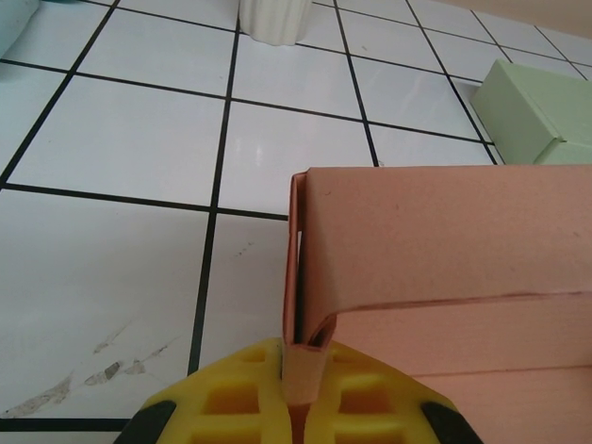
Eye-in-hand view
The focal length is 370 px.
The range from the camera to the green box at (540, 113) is 25.4 centimeters.
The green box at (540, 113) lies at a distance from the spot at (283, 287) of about 21.8 centimeters.
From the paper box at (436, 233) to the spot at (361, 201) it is 1.5 centimeters.
